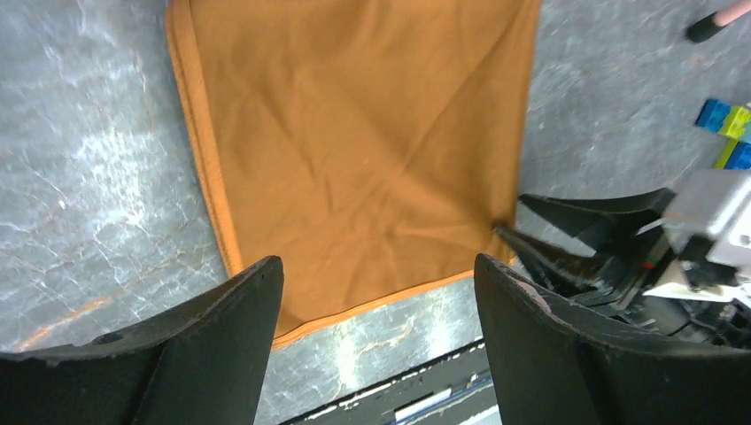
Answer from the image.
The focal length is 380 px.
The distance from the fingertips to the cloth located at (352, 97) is 13.4 centimetres.
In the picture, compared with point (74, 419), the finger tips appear higher.
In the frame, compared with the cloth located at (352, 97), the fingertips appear lower.
